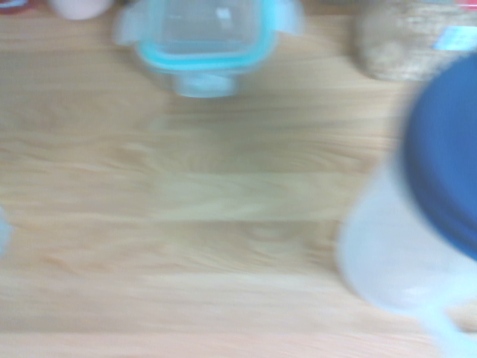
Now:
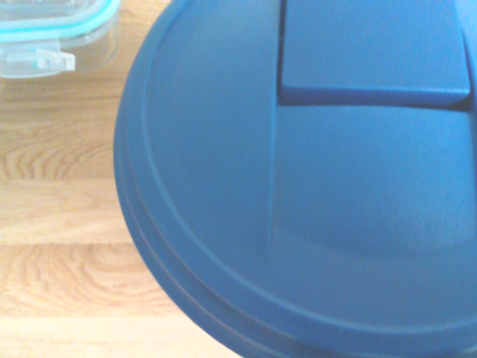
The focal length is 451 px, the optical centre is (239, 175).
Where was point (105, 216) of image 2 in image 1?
[254, 201]
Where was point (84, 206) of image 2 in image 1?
[237, 193]
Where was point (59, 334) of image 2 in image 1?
[231, 286]
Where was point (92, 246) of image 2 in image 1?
[248, 223]
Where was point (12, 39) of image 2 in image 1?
[195, 68]
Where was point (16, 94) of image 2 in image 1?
[174, 107]
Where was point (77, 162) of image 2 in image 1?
[227, 160]
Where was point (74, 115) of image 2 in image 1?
[221, 125]
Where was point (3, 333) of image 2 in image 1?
[189, 285]
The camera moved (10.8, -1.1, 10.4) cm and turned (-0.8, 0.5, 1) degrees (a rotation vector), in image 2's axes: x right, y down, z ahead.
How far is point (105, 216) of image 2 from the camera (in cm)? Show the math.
Same point in image 1: (254, 201)
Lens distortion: small
With the camera's turn undone = (254, 201) rotated by (0.8, -0.5, -1) degrees = (250, 194)
Disparity in x = 250 − 105 = 145 px
Pixels from centre = 250 − 239 = 11 px
Depth = (focal length × move right − pixels from centre × move ahead) / disparity = (451 × 10.8 − 11 × 10.4) / 145 = (4870.8 − 114.4) / 145 = 4756.4 / 145 = 32.8 cm
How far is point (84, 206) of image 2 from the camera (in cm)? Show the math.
Same point in image 1: (237, 193)
Lens distortion: small
With the camera's turn undone = (237, 193) rotated by (0.8, -0.5, -1) degrees = (233, 187)
Disparity in x = 233 − 84 = 149 px
Pixels from centre = 233 − 239 = -6 px
Depth = (focal length × move right − pixels from centre × move ahead) / disparity = (451 × 10.8 − (-6) × 10.4) / 149 = (4870.8 − (-62.4)) / 149 = 4933.2 / 149 = 33.1 cm
